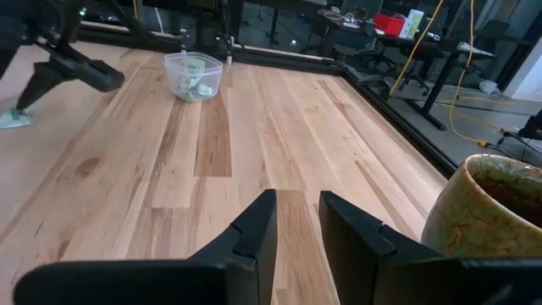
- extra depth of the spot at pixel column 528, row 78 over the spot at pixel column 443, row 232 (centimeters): 401.4
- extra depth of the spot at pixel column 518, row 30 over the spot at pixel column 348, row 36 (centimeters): 122.6
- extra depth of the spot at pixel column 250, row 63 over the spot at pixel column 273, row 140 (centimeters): 29.3
